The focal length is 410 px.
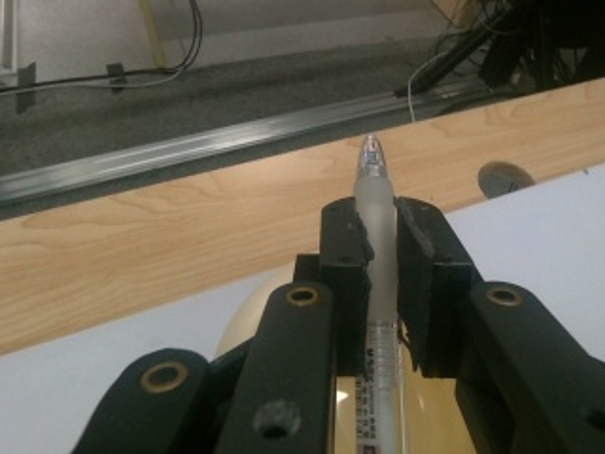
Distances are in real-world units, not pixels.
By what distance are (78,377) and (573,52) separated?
4.845ft

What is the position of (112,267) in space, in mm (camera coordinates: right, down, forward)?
(-117, 25, 265)

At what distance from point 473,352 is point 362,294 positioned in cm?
2.3

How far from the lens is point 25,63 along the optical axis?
132.7 cm

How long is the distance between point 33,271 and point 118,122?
105.8 centimetres

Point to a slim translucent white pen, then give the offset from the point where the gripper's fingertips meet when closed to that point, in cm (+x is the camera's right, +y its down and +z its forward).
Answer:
[379, 201], offset (-0.1, -0.8, -1.7)

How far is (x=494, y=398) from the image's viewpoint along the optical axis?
0.065 m

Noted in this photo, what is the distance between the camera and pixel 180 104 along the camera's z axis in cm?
125.5

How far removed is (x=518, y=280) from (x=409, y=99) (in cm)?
117.6

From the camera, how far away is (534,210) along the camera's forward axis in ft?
0.900

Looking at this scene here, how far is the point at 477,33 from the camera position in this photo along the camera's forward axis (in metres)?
1.245

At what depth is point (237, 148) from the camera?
1.174 m

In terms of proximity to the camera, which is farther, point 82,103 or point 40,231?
point 82,103

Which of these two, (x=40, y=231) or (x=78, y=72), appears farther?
(x=78, y=72)

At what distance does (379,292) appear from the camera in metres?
0.085

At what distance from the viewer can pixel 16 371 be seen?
212 mm

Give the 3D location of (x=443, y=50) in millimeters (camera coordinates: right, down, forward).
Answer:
(527, -659, 1487)

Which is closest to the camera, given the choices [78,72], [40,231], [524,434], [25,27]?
[524,434]
